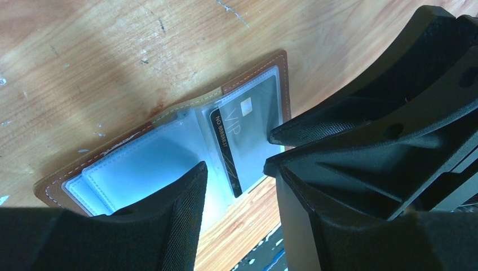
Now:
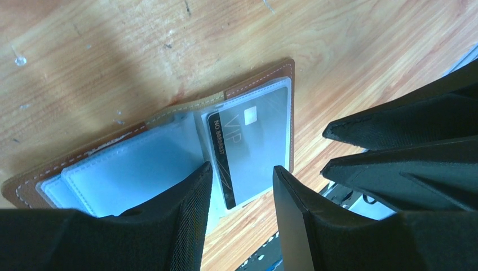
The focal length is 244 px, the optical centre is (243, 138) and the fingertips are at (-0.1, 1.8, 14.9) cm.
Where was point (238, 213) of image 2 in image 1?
[224, 218]
